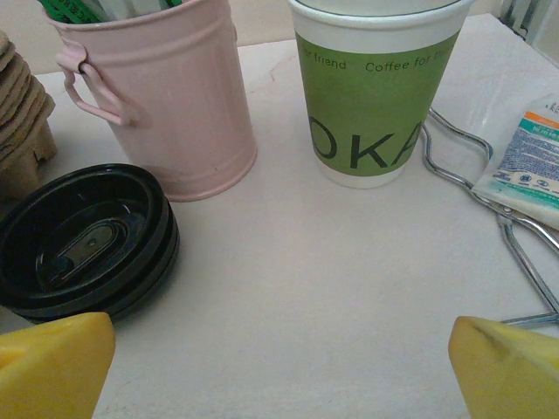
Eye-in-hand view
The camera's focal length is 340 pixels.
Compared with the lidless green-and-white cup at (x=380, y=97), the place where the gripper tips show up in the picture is lower.
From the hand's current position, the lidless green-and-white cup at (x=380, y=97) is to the right.
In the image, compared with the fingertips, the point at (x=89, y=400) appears lower.
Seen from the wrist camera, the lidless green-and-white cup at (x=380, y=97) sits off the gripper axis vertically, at 4.7 cm up.
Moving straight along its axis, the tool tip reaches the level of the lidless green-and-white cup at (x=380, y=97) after 10.3 cm.
